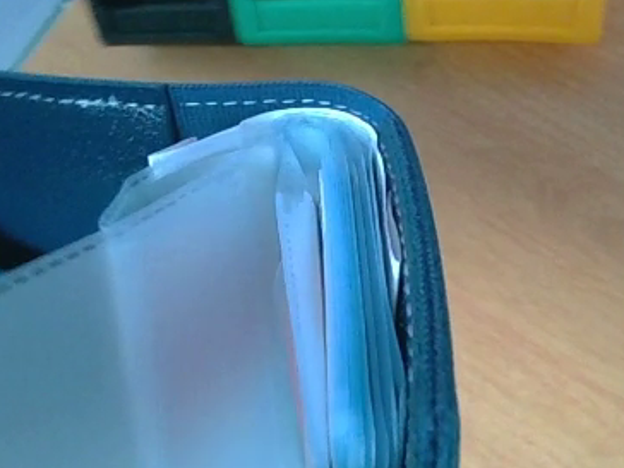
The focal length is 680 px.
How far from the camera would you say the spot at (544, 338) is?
37.8 cm
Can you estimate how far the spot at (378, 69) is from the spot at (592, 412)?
26.7 cm
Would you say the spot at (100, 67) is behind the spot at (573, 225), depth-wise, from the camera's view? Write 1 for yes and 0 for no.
1
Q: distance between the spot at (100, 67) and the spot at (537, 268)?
38.4 cm
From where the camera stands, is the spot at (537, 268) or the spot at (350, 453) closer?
the spot at (350, 453)
